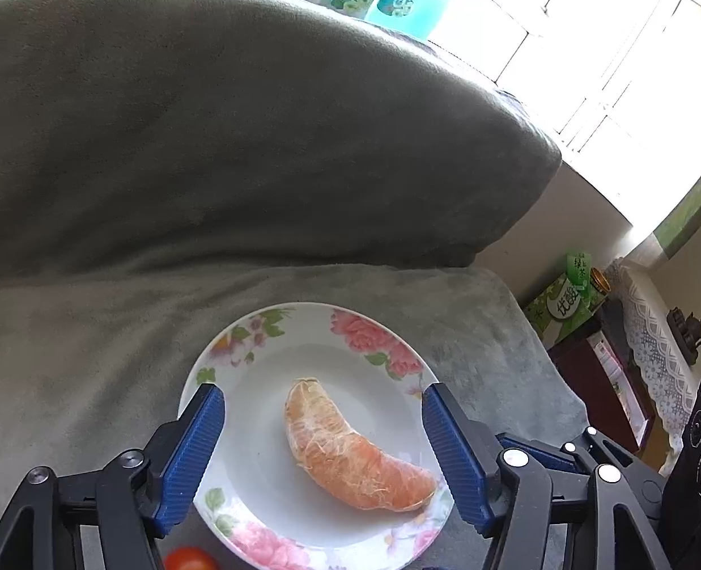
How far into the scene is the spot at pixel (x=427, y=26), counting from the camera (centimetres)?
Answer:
44.2
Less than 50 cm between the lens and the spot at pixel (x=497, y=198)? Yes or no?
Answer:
Yes.
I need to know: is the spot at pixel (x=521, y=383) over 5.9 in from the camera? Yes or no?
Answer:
Yes.
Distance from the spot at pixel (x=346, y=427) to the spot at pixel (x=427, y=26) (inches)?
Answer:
22.7
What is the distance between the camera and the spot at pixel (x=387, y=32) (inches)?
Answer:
9.3
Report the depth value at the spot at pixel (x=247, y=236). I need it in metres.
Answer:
0.267
